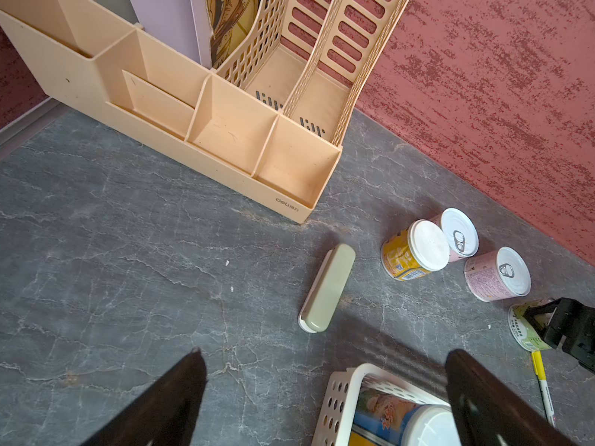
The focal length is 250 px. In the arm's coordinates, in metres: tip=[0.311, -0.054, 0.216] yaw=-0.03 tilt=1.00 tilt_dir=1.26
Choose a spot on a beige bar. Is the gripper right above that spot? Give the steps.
Beige bar: pixel (328, 294)
Where the gripper would land: (245, 360)
Gap right in the image ≈ 0.078 m
Gap up in the image ≈ 0.062 m
Image right, in the arm's axes = (cos(yaw), sin(yaw)) = (cos(-0.03), sin(-0.03)) = (1.000, -0.030)
Image up, in the arm's axes = (-sin(yaw), cos(yaw)) = (0.030, 1.000)
Move = gap right × image right + gap up × image up = 0.078 × (1.000, -0.030) + 0.062 × (0.030, 1.000) = (0.080, 0.060) m
Goal = tip + move = (0.311, -0.054) + (0.080, 0.060) = (0.391, 0.006) m
Distance to move = √(0.080² + 0.060²) = 0.100 m
Lined up (within 0.02 m)? 0.100 ≥ 0.02, so no
